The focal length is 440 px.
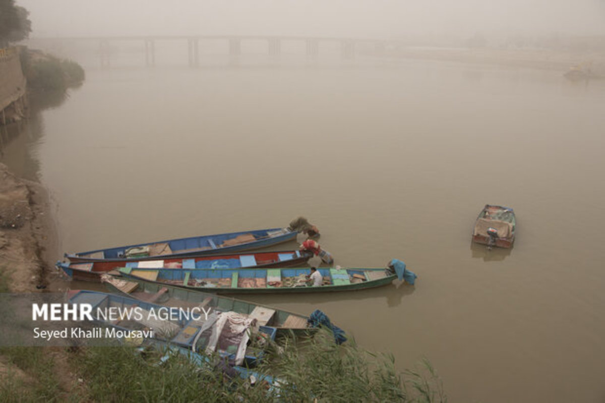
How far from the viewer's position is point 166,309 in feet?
33.1

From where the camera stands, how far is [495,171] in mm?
22922

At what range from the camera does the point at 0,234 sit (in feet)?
43.8

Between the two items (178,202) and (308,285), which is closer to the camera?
(308,285)

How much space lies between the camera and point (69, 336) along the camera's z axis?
9.22 metres

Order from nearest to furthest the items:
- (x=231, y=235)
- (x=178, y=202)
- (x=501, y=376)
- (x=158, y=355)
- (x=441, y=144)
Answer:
(x=158, y=355) < (x=501, y=376) < (x=231, y=235) < (x=178, y=202) < (x=441, y=144)

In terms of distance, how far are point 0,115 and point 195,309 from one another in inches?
960

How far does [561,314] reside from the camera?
1230cm

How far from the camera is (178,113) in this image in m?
36.0

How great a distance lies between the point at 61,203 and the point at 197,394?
48.8 ft

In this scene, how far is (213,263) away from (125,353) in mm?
5974

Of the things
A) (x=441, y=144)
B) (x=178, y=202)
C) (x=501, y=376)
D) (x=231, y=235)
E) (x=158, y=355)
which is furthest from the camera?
(x=441, y=144)

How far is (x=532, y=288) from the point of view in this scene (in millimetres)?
13406

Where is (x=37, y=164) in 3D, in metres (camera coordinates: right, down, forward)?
(-13.37, -1.86, 22.41)

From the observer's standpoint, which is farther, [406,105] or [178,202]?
[406,105]

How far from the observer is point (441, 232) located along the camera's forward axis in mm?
16516

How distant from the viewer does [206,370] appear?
621cm

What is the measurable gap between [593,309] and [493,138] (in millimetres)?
19091

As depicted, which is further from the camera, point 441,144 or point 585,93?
point 585,93

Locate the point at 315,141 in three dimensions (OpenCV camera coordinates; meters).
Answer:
(0.84, -3.75, 27.97)

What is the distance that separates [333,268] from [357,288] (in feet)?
3.27

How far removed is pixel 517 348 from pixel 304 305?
18.0ft

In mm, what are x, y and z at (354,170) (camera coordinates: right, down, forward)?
(2648, -1602, 22750)
